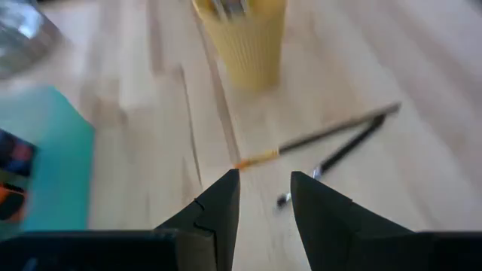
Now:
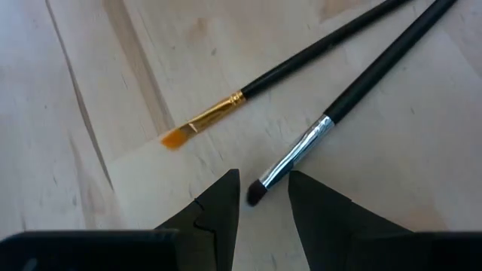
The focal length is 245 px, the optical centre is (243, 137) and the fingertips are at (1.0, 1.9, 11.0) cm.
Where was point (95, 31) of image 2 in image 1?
[208, 109]
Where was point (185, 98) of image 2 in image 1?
[249, 147]
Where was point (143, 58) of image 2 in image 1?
[230, 125]
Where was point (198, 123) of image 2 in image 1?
[254, 159]
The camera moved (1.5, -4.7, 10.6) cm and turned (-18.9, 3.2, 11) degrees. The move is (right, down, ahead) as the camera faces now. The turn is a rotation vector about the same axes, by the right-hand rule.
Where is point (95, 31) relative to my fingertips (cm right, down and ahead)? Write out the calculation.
Match in image 1: (208, 109)
Lens distortion: small
Corrected for the turn = (208, 109) rotated by (18.9, -3.2, -11) degrees = (176, 30)
Shift in x = 176 − 95 = 81 px
Pixels from centre = 176 − 243 = -67 px
Depth = (focal length × move right − pixels from centre × move ahead) / shift = (245 × 1.5 − (-67) × 10.6) / 81 = (367.5 − (-710.2)) / 81 = 1077.7 / 81 = 13.3 cm
Right of the camera ≈ -8.1 cm
Down from the camera ≈ -5.9 cm
Offset = (right, down, depth) − fingertips = (-8.1, -5.9, 13.3) − (1.0, 1.9, 11.0) = (-9.1, -7.8, 2.3) cm
Between the fingers? no
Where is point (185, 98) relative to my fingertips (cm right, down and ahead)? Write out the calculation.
Match in image 1: (249, 147)
Lens distortion: small
Corrected for the turn = (249, 147) rotated by (18.9, -3.2, -11) degrees = (229, 65)
Shift in x = 229 − 185 = 44 px
Pixels from centre = 229 − 243 = -14 px
Depth = (focal length × move right − pixels from centre × move ahead) / shift = (245 × 1.5 − (-14) × 10.6) / 44 = (367.5 − (-148.4)) / 44 = 515.9 / 44 = 11.7 cm
Right of the camera = (x − centre x) × depth / focal length = (185 − 243) × 11.7 / 245 = -2.8 cm
Down from the camera = (y − centre y) × depth / focal length = (98 − 137) × 11.7 / 245 = -1.9 cm
Offset = (right, down, depth) − fingertips = (-2.8, -1.9, 11.7) − (1.0, 1.9, 11.0) = (-3.8, -3.8, 0.7) cm
Between the fingers? no
